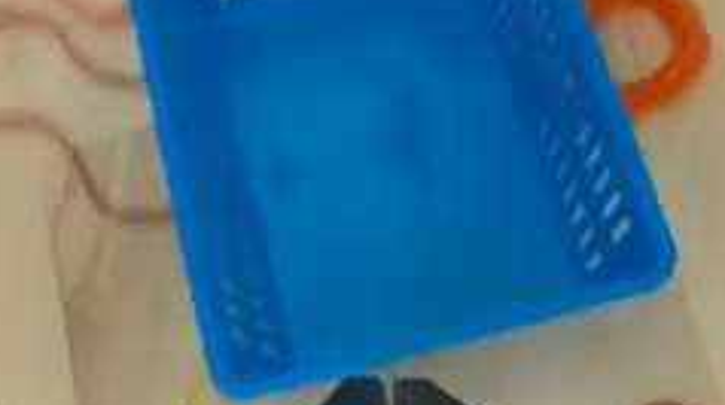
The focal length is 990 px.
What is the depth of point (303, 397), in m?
0.29
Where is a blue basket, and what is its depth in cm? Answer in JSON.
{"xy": [415, 193], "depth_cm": 30.4}
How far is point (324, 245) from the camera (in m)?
0.30
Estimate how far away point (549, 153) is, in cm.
29.0
